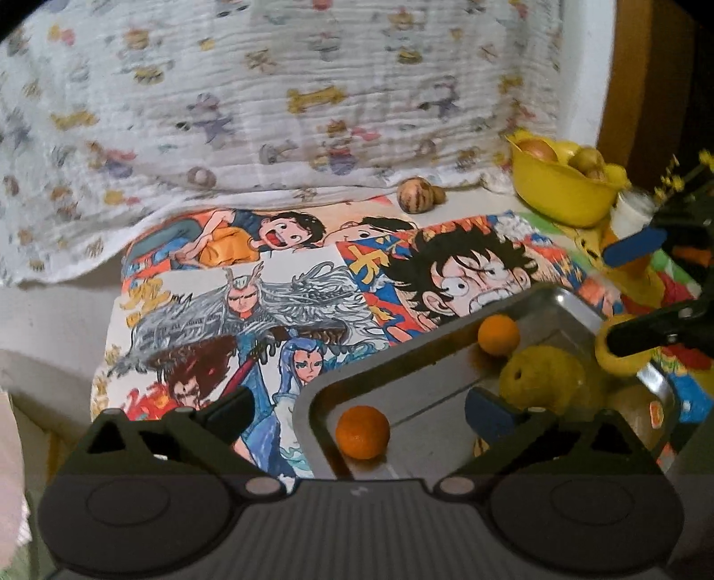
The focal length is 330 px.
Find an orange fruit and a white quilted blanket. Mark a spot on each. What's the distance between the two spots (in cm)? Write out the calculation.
Orange fruit: pixel (363, 428), depth ≈ 18.9 cm
White quilted blanket: pixel (139, 111), depth ≈ 26.8 cm
Gap in the image plane ≈ 39.7 cm
Depth gap = 26.8 - 18.9 = 7.9 cm
Straight-line distance = sqrt(gap in the image plane^2 + depth gap^2) = sqrt(39.7^2 + 7.9^2) = 40.5 cm
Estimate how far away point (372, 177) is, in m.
0.43
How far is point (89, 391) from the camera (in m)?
0.55
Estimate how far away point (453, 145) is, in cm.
44.7
